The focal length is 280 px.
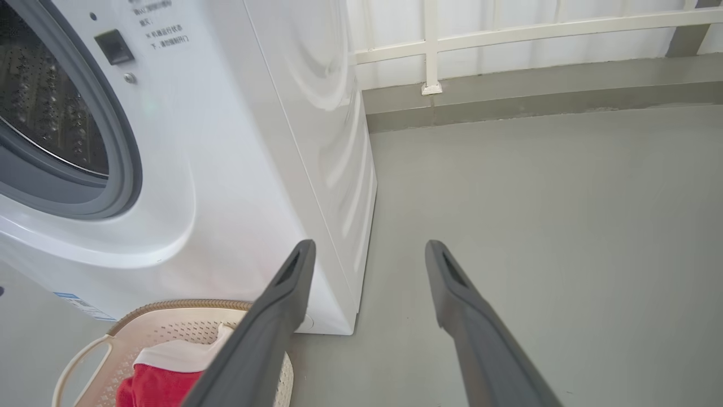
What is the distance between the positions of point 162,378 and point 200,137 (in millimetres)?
314

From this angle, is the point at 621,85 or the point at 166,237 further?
the point at 621,85

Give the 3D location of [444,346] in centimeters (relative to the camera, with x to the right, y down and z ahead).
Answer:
(13.3, 22.1, 42.8)

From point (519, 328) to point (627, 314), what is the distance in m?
0.162

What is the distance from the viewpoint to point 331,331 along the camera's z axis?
1.494 ft

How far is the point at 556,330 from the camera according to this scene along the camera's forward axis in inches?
16.17

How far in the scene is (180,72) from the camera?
0.191 metres

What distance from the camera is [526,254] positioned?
20.42 inches

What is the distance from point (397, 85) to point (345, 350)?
0.977m

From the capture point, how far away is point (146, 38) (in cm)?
17.7

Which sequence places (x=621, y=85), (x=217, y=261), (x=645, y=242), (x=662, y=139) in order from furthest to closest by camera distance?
(x=621, y=85) → (x=662, y=139) → (x=645, y=242) → (x=217, y=261)

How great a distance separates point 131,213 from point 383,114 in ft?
2.574

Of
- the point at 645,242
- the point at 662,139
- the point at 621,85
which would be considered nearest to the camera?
the point at 645,242

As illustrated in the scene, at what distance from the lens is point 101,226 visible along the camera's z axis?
370 mm

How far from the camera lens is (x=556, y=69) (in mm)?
949

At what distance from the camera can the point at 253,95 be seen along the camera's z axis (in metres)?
0.211

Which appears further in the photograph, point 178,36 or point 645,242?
point 645,242

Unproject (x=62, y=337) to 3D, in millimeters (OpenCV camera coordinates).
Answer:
(-684, 307, 602)

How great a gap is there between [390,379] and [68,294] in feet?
2.022

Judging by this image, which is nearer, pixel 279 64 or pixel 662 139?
pixel 279 64

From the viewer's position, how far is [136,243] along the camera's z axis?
0.383 meters

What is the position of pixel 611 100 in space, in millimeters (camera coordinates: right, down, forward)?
(760, -312, 803)

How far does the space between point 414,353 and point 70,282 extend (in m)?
0.603
